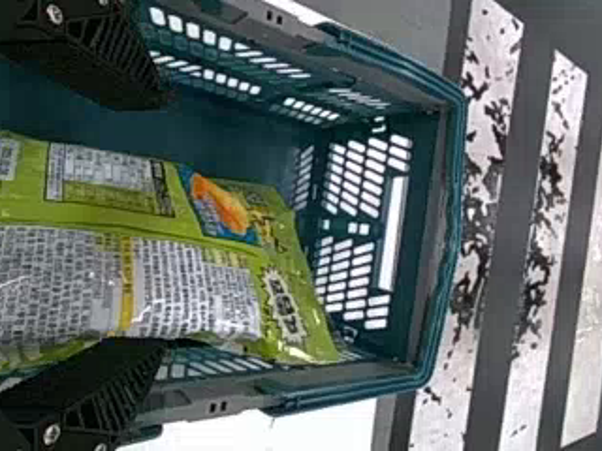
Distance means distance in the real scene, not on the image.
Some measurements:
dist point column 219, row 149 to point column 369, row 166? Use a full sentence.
As the crow flies, point column 219, row 149 to point column 369, row 166 is 12.4 cm.
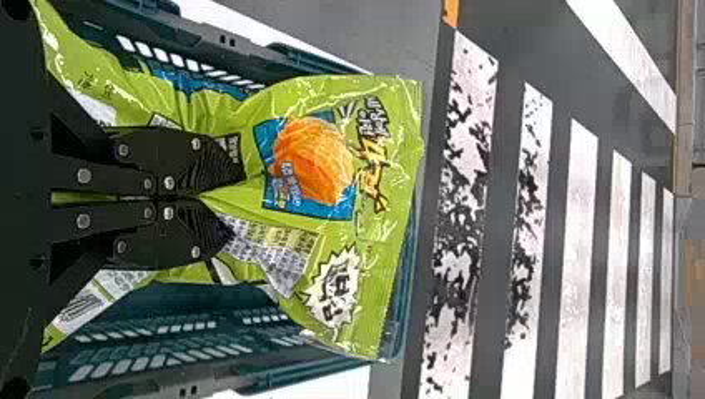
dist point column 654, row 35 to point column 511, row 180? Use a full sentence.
As the crow flies, point column 654, row 35 to point column 511, row 180 is 375.6 cm.
